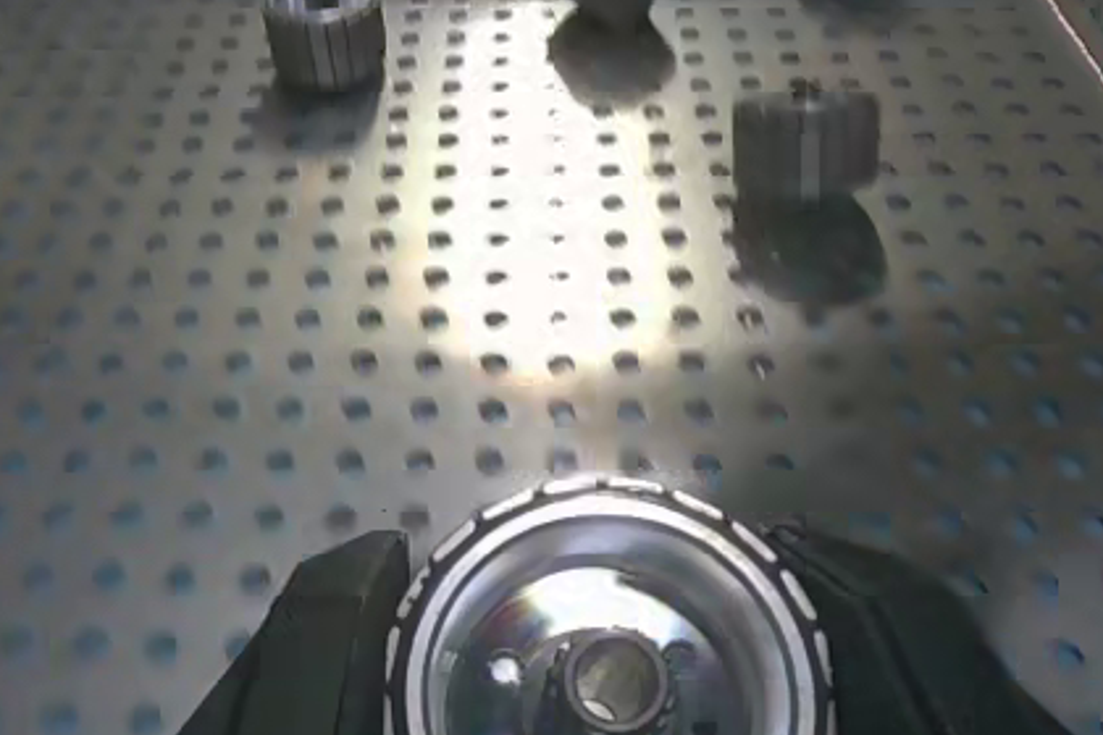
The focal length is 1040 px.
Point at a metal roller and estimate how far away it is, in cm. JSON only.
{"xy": [326, 35], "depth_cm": 29.6}
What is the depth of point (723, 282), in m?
0.250
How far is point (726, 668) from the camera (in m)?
0.087
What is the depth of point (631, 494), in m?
0.090
